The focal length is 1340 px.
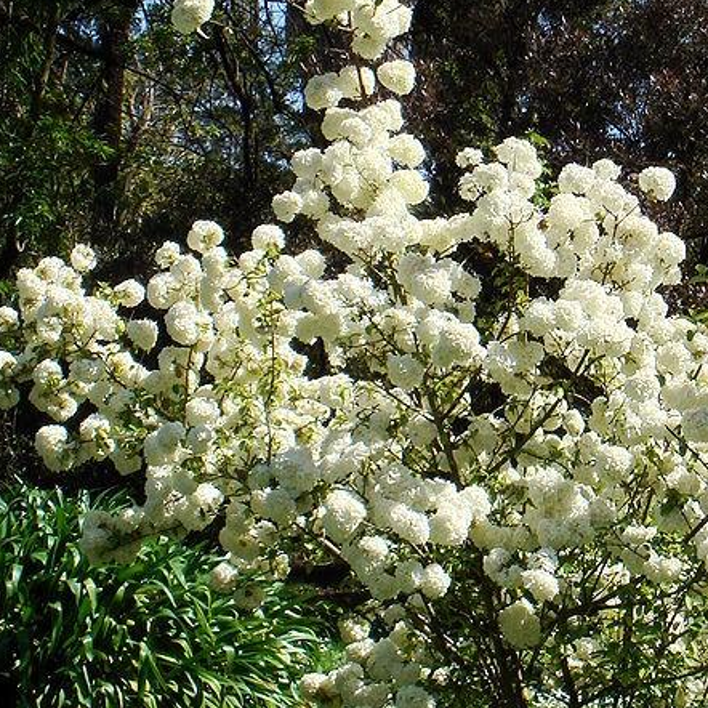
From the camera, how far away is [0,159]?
7.80 metres

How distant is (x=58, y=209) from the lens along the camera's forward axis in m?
8.62

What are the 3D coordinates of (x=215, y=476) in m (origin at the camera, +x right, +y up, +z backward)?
(-0.39, -0.35, -3.83)

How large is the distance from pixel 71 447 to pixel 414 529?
139 cm

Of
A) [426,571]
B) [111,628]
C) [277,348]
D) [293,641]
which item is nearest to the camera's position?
[426,571]

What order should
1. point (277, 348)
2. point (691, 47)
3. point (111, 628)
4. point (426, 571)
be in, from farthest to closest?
point (691, 47), point (111, 628), point (277, 348), point (426, 571)

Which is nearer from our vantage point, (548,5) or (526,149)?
(526,149)

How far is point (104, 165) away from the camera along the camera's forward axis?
1021 cm

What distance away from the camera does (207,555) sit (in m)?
6.45

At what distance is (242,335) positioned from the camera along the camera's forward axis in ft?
13.5

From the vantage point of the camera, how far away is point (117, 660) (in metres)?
5.42

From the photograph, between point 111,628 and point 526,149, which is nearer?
point 526,149

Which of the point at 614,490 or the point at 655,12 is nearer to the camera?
the point at 614,490

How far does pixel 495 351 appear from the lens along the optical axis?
350 cm

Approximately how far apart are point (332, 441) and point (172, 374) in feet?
2.04

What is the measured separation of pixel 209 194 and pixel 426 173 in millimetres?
2600

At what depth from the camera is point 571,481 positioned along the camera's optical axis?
3492 millimetres

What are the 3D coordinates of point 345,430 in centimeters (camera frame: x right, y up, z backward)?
(-2, -22, -393)

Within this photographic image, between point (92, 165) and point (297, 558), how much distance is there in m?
5.91

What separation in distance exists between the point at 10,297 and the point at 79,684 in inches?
122

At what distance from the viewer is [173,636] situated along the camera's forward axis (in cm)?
560

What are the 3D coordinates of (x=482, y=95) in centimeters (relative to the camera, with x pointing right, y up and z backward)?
(90, 181, -936)

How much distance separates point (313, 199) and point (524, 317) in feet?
2.55
